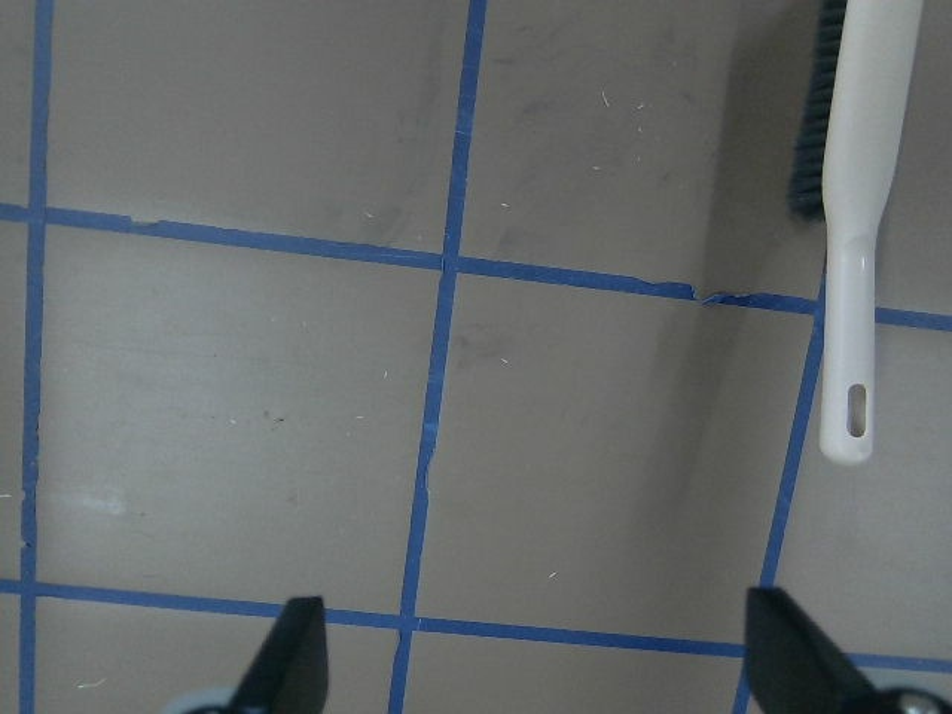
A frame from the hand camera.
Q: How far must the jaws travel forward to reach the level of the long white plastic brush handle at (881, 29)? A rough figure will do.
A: 0.22 metres.
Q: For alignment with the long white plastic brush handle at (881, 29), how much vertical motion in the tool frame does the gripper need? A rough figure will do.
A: 0.21 metres up.
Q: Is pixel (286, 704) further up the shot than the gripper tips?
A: No.
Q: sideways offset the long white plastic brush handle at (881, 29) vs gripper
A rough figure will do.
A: 0.19 metres right.
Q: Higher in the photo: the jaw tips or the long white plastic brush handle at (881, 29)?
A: The long white plastic brush handle at (881, 29).
